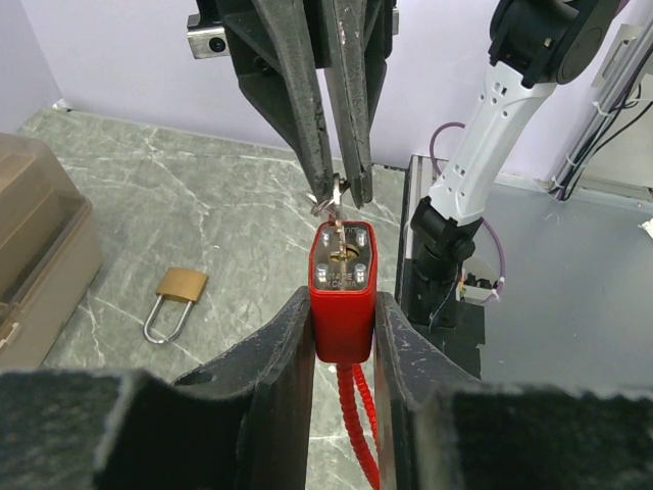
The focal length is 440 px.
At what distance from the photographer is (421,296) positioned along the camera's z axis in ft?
2.07

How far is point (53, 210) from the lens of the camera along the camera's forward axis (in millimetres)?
538

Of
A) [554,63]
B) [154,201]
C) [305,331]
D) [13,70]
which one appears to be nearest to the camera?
[305,331]

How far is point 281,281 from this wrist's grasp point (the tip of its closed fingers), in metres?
0.51

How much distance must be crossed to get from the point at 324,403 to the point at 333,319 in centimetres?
7.1

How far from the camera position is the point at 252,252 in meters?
0.69

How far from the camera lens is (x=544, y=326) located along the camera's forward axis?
2.058 feet

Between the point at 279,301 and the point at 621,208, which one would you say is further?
the point at 621,208

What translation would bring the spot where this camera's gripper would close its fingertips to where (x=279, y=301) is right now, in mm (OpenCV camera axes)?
(-73, 62, 484)

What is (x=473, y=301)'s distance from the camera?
25.52 inches

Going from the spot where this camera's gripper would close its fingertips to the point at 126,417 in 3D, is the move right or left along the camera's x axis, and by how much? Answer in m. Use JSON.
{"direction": "left", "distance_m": 0.023}

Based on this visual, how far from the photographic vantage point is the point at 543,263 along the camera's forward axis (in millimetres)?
709

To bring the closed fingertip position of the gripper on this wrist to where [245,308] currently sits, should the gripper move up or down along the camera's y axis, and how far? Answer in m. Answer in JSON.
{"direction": "down", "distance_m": 0.070}

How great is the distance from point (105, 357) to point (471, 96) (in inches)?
27.23

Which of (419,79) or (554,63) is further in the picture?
(419,79)

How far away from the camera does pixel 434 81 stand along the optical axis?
29.65 inches

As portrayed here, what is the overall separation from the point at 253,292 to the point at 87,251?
219 mm

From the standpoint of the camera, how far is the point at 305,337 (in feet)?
0.32

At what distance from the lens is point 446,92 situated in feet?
2.50

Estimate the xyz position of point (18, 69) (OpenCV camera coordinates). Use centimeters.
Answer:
(-53.4, -30.5, 81.6)

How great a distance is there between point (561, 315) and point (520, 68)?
0.40 metres

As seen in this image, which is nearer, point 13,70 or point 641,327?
point 641,327

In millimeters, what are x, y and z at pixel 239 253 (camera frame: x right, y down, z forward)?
(-131, 13, 686)

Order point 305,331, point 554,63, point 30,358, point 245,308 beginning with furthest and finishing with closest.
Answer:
point 245,308
point 30,358
point 554,63
point 305,331

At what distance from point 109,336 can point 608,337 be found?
0.70 m

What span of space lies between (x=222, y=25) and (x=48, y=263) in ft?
1.52

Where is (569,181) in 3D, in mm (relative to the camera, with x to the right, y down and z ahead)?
(465, -122, 800)
